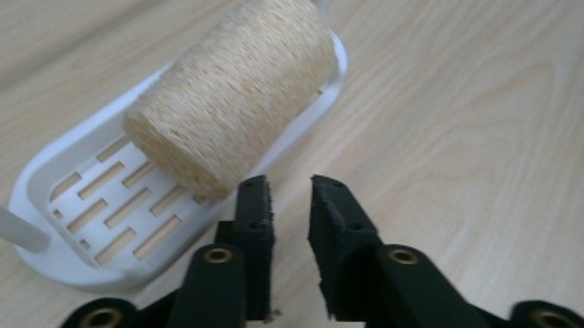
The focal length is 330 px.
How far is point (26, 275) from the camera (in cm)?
12.4
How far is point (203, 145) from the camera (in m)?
0.10
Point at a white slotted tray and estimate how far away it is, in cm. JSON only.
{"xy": [93, 194], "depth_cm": 13.8}
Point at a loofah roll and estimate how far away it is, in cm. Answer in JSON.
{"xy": [208, 118], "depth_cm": 10.5}
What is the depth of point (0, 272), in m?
0.12
